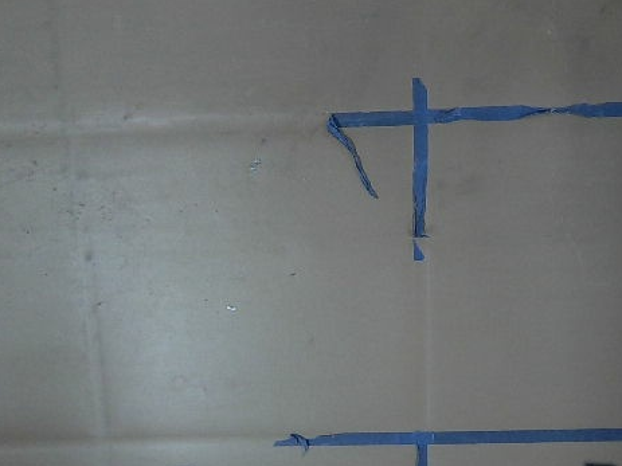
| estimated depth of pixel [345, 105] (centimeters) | 44.2 |
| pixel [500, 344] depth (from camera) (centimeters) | 45.7 |
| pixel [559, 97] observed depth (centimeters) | 43.0 |
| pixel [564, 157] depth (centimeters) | 43.5 |
